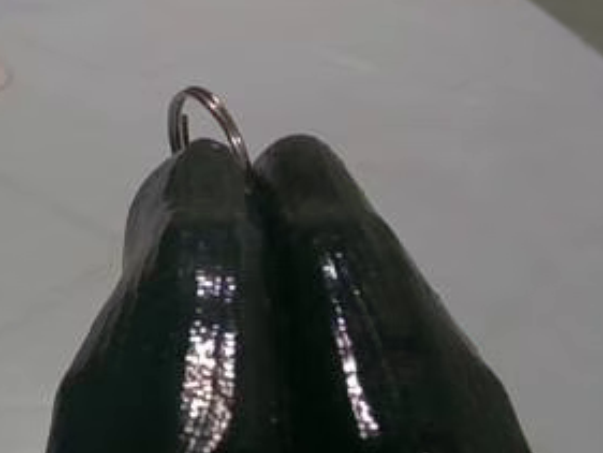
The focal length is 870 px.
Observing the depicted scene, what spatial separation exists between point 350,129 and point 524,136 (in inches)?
3.31

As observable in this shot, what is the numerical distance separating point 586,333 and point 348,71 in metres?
0.207

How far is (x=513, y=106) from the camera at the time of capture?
452 mm

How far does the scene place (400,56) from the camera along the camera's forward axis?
0.489m

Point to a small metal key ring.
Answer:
(207, 112)

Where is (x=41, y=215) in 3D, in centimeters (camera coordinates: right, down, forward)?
(-9.3, -0.4, 30.5)

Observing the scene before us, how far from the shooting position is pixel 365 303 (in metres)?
0.069

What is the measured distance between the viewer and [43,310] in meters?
0.264

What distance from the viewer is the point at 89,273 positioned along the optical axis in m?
0.281

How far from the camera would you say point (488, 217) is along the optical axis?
35.5 centimetres

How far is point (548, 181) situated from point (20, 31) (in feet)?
0.888

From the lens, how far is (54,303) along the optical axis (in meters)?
0.266

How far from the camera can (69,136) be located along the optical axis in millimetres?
356

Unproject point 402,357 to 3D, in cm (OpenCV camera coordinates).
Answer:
(0.7, 0.9, 6.7)
